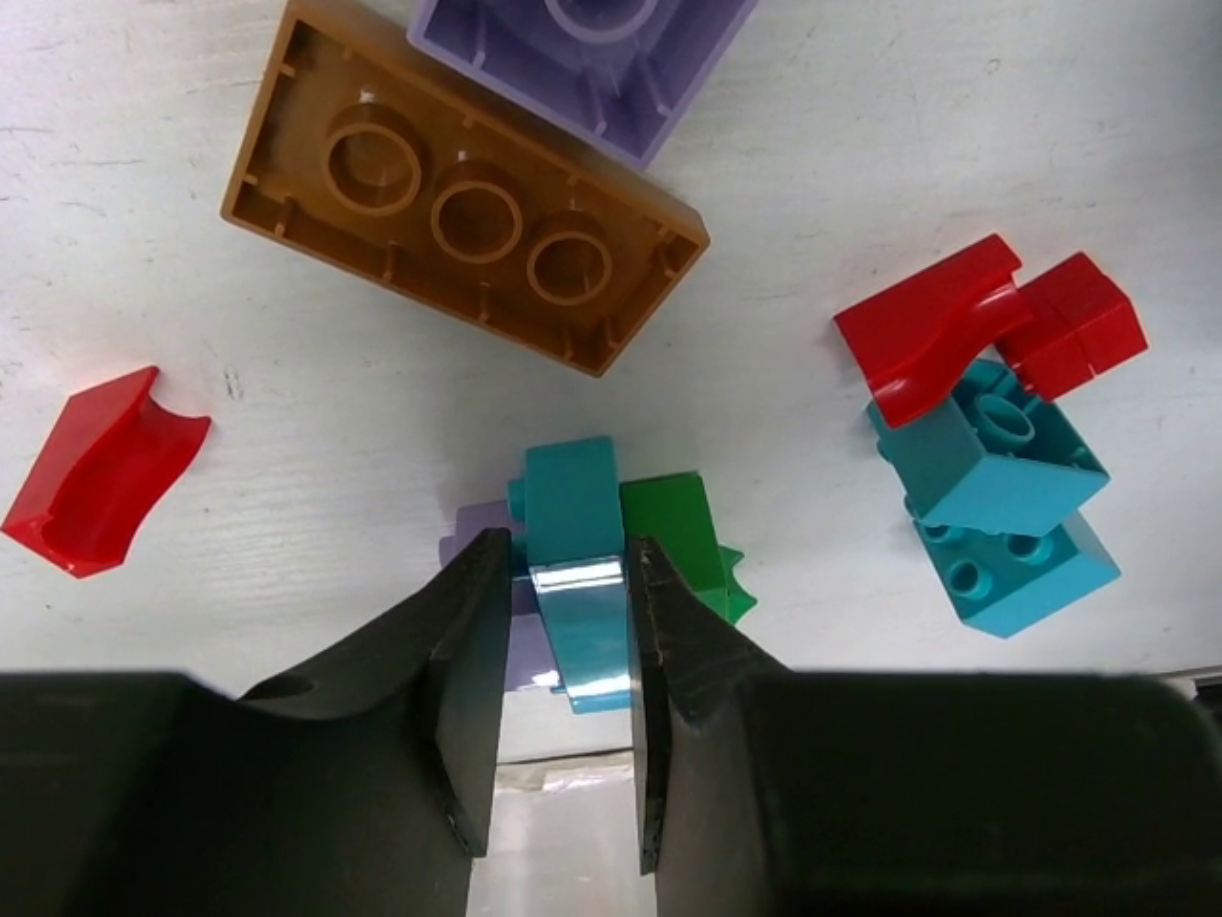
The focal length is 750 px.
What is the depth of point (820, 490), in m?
0.185
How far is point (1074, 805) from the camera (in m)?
0.030
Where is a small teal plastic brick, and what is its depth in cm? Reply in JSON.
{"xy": [995, 459], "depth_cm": 13.4}
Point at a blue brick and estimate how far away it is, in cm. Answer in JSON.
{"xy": [566, 495], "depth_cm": 15.2}
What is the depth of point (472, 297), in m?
0.121
